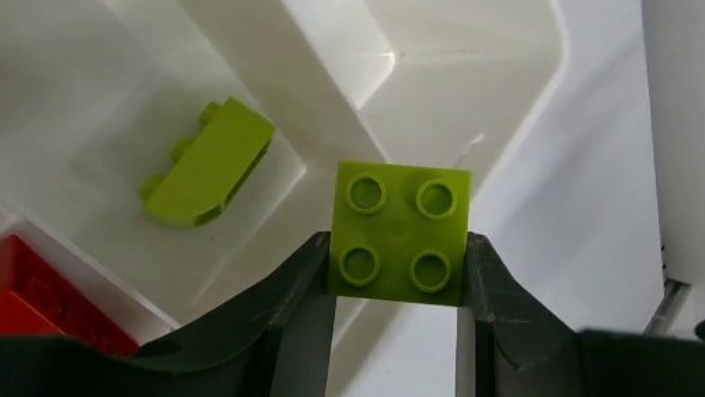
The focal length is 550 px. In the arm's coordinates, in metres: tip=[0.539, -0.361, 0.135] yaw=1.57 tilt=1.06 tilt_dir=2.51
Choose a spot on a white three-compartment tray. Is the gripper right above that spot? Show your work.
White three-compartment tray: pixel (544, 41)
Spot straight below the gripper: (384, 247)
Error right in the image ≈ 0.106 m
Error up in the image ≈ 0.069 m
Image right, in the arm's axes = (cos(yaw), sin(yaw)) = (cos(1.57), sin(1.57)) = (0.001, 1.000)
Image up, in the arm's axes = (-sin(yaw), cos(yaw)) = (-1.000, 0.001)
Move = error right × image right + error up × image up = 0.106 × (0.001, 1.000) + 0.069 × (-1.000, 0.001) = (-0.069, 0.106) m
Target = tip + move = (0.539, -0.361) + (-0.069, 0.106) = (0.470, -0.255) m
Length of the move = √((-0.069)² + 0.106²) = 0.126 m
Lined up (within 0.02 m)? 0.126 ≥ 0.02, so no
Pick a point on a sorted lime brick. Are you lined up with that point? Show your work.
Sorted lime brick: pixel (206, 164)
Spot straight below the gripper: (384, 247)
Error right in the image ≈ -0.016 m
Error up in the image ≈ 0.020 m
Image right, in the arm's axes = (cos(yaw), sin(yaw)) = (cos(1.57), sin(1.57)) = (0.001, 1.000)
Image up, in the arm's axes = (-sin(yaw), cos(yaw)) = (-1.000, 0.001)
Move = error right × image right + error up × image up = -0.016 × (0.001, 1.000) + 0.020 × (-1.000, 0.001) = (-0.020, -0.016) m
Target = tip + move = (0.539, -0.361) + (-0.020, -0.016) = (0.519, -0.377) m
Length of the move = √((-0.020)² + (-0.016)²) = 0.026 m
Lined up (within 0.02 m)? 0.026 ≥ 0.02, so no
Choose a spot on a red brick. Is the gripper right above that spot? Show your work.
Red brick: pixel (14, 293)
Spot straight below the gripper: (384, 247)
Error right in the image ≈ -0.072 m
Error up in the image ≈ -0.012 m
Image right, in the arm's axes = (cos(yaw), sin(yaw)) = (cos(1.57), sin(1.57)) = (0.001, 1.000)
Image up, in the arm's axes = (-sin(yaw), cos(yaw)) = (-1.000, 0.001)
Move = error right × image right + error up × image up = -0.072 × (0.001, 1.000) + (-0.012) × (-1.000, 0.001) = (0.012, -0.072) m
Target = tip + move = (0.539, -0.361) + (0.012, -0.072) = (0.551, -0.433) m
Length of the move = √(0.012² + (-0.072)²) = 0.073 m
Lined up (within 0.02 m)? 0.073 ≥ 0.02, so no
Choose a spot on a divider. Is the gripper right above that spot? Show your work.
Divider: pixel (261, 41)
Spot straight below the gripper: (384, 247)
Error right in the image ≈ 0.000 m
Error up in the image ≈ 0.061 m
Image right, in the arm's axes = (cos(yaw), sin(yaw)) = (cos(1.57), sin(1.57)) = (0.001, 1.000)
Image up, in the arm's axes = (-sin(yaw), cos(yaw)) = (-1.000, 0.001)
Move = error right × image right + error up × image up = 0.000 × (0.001, 1.000) + 0.061 × (-1.000, 0.001) = (-0.061, 0.000) m
Target = tip + move = (0.539, -0.361) + (-0.061, 0.000) = (0.478, -0.361) m
Length of the move = √((-0.061)² + 0.000²) = 0.061 m
Lined up (within 0.02 m)? 0.061 ≥ 0.02, so no
